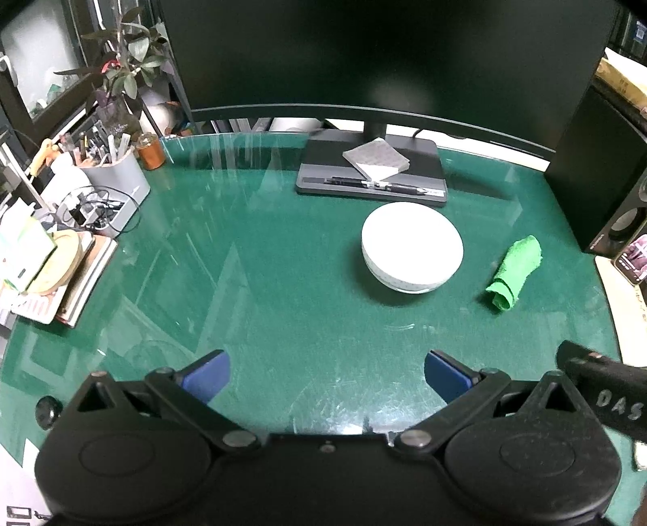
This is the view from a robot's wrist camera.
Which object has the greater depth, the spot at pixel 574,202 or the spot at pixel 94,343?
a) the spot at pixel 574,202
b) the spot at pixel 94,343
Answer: a
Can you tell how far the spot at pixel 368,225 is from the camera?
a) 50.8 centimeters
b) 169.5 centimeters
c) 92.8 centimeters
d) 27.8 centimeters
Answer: d
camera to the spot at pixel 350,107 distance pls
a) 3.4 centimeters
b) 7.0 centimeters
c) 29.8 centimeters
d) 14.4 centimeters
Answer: c
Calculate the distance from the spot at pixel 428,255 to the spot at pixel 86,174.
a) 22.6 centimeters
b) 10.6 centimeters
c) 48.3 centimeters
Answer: c
